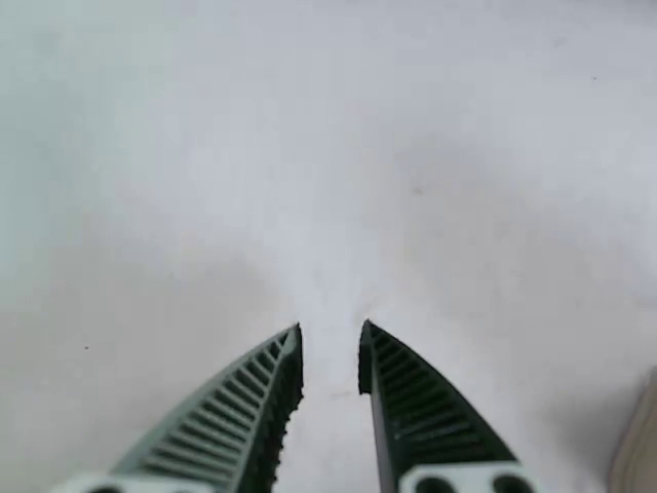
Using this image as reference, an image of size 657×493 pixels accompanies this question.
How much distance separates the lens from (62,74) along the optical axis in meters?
0.195

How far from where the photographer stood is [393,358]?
104mm

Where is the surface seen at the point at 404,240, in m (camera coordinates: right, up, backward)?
(0.037, 0.000, -0.195)

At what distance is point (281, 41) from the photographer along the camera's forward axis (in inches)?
8.18

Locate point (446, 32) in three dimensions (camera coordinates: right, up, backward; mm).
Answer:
(59, 96, -217)

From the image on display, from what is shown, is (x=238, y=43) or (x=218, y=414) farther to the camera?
(x=238, y=43)

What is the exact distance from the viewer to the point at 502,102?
21.2 cm

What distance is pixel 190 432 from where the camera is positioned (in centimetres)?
8.7

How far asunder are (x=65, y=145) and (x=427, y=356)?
0.555 ft

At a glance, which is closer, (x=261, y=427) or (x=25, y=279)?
(x=261, y=427)

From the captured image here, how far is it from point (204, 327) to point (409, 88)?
0.135 meters

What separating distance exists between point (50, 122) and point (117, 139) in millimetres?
27

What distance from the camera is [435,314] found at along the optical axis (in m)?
0.190

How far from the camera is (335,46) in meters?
0.210

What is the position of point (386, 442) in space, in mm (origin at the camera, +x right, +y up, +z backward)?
(12, -35, -82)

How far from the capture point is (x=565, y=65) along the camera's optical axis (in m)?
0.219

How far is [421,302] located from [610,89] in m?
0.137

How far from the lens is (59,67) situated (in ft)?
0.643

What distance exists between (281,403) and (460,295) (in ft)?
0.369

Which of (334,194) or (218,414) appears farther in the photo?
(334,194)

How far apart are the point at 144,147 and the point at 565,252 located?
183mm
